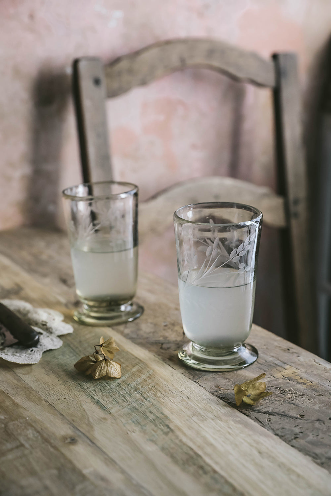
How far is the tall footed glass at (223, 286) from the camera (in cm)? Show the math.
Edges: (217, 202), (217, 371)
Physical size ≈ 19.2 cm
Apparent size = 371 − 202 = 169 px
Focal length ≈ 450 px
Depth = focal length × physical size / apparent size = 450 × 19.2 / 169 = 51.1 cm
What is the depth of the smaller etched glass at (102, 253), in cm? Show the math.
Edges: (99, 181), (105, 325)
Physical size ≈ 20.4 cm
Apparent size = √((105 − 99)² + (325 − 181)²) = 144 px
Depth = focal length × physical size / apparent size = 450 × 20.4 / 144 = 63.8 cm
